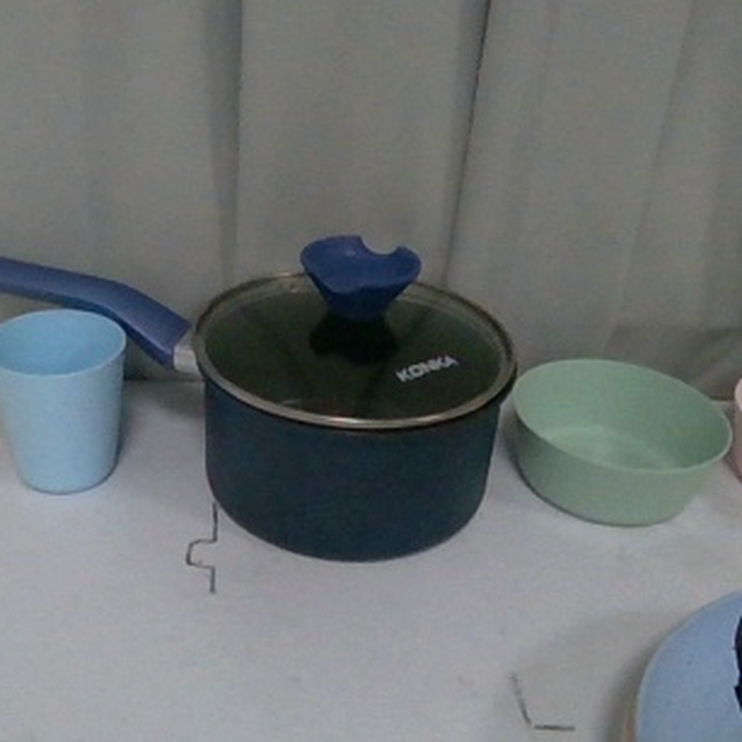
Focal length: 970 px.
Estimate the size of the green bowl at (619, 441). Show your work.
Physical span ~ 11.6 cm
Edge pixels: (516, 442), (728, 442)
Span in pixels = 728 - 516 = 212 px
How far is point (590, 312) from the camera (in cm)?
59.4
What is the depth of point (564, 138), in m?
0.526
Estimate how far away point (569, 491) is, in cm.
52.9
